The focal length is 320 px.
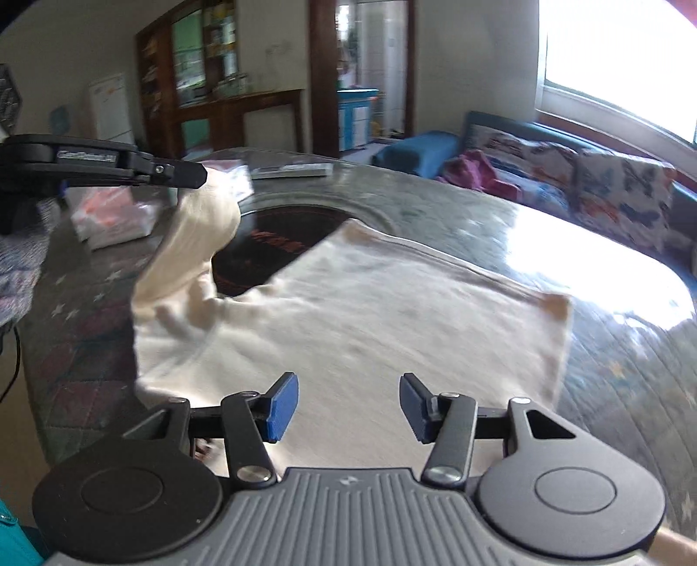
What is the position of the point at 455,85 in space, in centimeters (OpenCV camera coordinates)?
(65.0, -133.7, 157.8)

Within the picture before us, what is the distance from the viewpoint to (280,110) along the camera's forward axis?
7.439 feet

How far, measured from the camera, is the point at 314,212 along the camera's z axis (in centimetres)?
47.0

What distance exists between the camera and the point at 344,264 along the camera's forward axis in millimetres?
354

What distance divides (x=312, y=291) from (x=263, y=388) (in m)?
0.123

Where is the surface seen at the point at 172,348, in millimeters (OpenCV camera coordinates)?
(-151, 39, 247)

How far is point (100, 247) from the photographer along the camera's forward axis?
41.3cm

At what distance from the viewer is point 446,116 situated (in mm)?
1724

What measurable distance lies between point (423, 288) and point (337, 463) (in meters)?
0.193

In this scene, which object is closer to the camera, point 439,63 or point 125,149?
point 125,149

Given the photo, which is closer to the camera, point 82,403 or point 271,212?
point 82,403

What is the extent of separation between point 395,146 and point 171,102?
12.104 feet

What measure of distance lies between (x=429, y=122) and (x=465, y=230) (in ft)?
5.854

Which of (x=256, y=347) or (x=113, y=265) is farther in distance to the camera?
(x=113, y=265)

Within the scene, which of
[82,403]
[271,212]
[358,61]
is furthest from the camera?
[358,61]

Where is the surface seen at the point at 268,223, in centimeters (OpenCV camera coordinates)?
(-11.6, -11.5, 44.9)

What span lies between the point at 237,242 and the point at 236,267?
0.062 meters

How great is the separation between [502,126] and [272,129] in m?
1.843

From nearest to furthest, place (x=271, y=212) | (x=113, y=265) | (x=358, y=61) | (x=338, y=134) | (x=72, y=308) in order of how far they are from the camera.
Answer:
1. (x=72, y=308)
2. (x=113, y=265)
3. (x=271, y=212)
4. (x=338, y=134)
5. (x=358, y=61)

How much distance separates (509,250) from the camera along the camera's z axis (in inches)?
15.03

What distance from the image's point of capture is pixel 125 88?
101.91 inches

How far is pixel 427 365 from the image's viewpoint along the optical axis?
0.786ft

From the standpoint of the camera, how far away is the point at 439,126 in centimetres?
178.4
